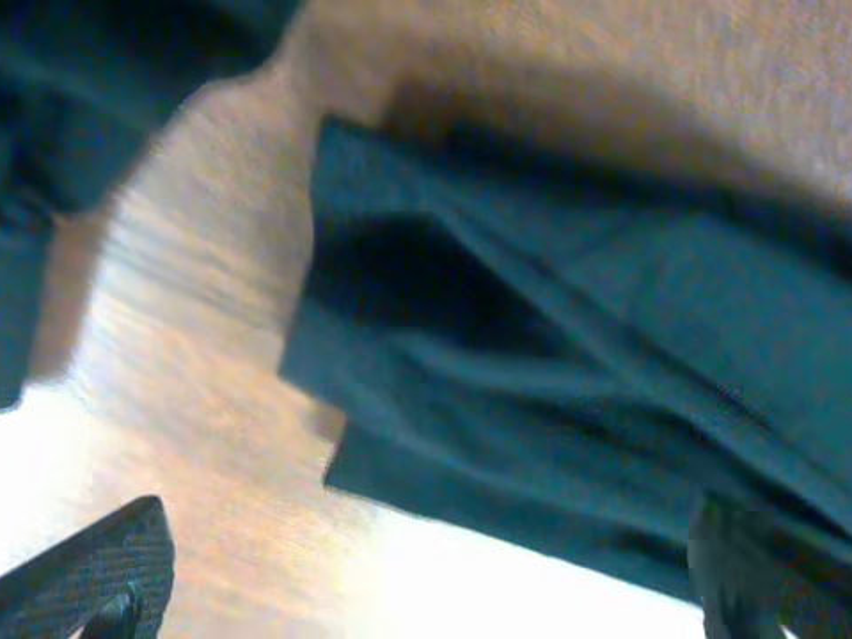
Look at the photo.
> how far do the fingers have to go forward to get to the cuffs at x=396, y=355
About 0.07m along the axis.
